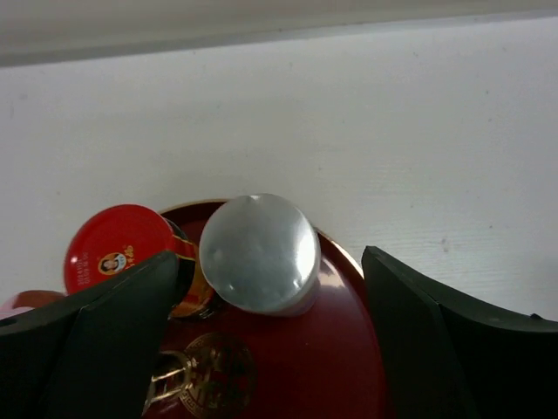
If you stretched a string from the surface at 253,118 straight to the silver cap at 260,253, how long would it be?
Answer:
Approx. 23.4 cm
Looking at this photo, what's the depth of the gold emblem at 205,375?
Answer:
Approx. 28.9 cm
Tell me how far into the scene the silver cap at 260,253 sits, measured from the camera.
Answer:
Approx. 16.2 cm
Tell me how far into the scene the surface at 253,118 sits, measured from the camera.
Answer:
Approx. 36.3 cm
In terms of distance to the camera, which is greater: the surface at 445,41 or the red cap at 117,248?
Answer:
The surface at 445,41
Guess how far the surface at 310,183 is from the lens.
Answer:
Approx. 33.5 cm
